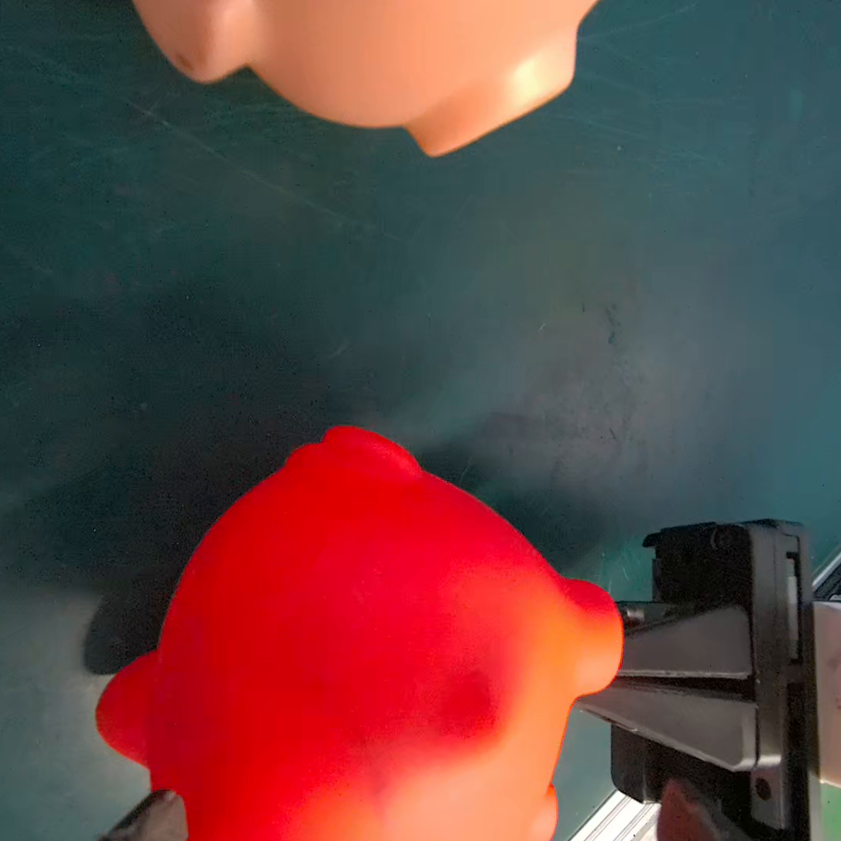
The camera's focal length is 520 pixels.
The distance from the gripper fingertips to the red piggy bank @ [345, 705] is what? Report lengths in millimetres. About 18 mm from the red piggy bank @ [345, 705].
